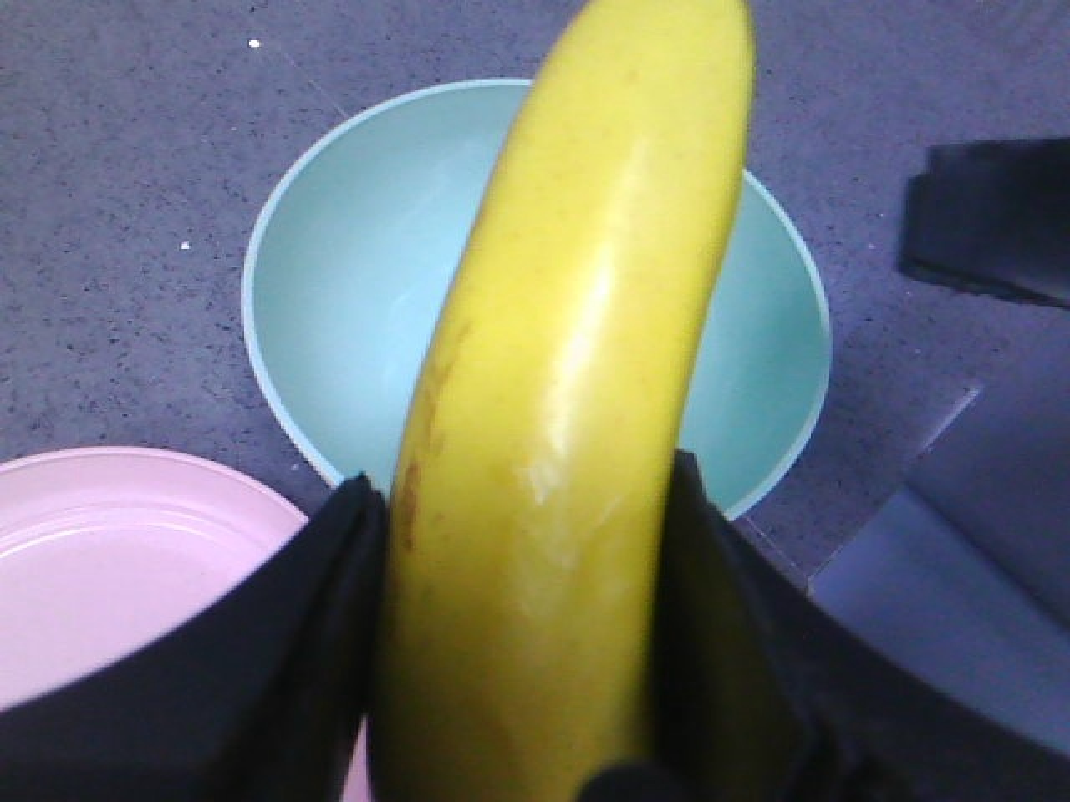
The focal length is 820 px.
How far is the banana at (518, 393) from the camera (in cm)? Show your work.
Actual size ≈ 3.6 cm
Edges: (421, 377), (680, 420)
Apparent size = √((680 − 421)² + (420 − 377)²) = 263 px
Distance from the camera = focal length × actual size ÷ apparent size = 820 × 3.6 ÷ 263 = 11.2 cm
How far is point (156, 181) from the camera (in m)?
0.402
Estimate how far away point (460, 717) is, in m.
0.099
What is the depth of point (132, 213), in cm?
39.0
